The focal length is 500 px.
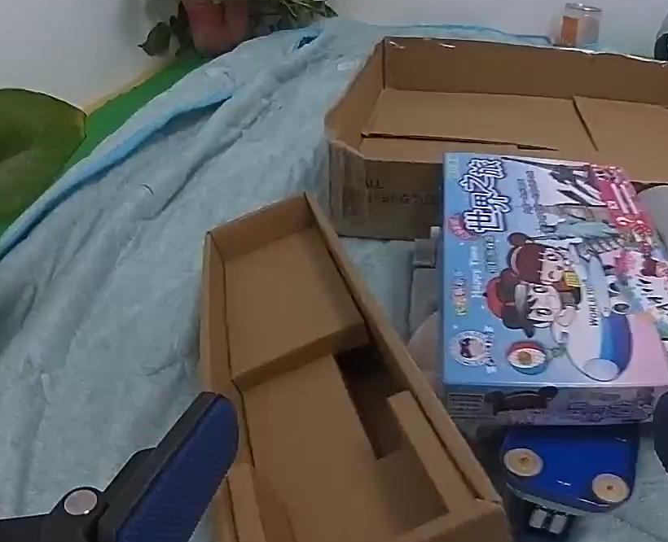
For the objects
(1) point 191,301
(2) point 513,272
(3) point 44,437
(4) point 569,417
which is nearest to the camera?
(4) point 569,417

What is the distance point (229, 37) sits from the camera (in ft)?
3.06

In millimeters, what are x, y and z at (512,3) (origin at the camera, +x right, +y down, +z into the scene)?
(391, -625, 992)

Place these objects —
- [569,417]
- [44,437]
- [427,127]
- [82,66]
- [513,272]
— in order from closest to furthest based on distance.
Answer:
[569,417], [513,272], [44,437], [427,127], [82,66]

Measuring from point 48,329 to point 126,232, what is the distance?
0.16m

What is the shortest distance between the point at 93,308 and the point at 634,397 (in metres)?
0.42

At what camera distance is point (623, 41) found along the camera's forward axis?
977 mm

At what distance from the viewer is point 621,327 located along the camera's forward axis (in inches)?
8.19

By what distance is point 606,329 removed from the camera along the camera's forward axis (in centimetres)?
20.9

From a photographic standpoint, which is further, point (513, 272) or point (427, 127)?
point (427, 127)

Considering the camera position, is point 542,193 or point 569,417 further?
point 542,193

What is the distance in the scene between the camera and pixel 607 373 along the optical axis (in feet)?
0.62

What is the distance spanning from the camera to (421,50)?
661 mm

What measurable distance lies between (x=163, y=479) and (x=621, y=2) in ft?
4.22

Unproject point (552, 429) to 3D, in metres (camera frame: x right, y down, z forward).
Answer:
(0.096, 0.074, 0.205)

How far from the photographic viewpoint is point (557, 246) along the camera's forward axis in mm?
264

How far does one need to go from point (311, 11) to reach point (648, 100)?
73.7 cm

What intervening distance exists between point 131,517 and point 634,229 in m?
0.30

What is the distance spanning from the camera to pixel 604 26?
3.184 ft

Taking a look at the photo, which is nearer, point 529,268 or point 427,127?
point 529,268

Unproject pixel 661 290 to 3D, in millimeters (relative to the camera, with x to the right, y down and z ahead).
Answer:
(170, 12, 223)

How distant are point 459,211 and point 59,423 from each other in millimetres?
319

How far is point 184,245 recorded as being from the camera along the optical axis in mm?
498
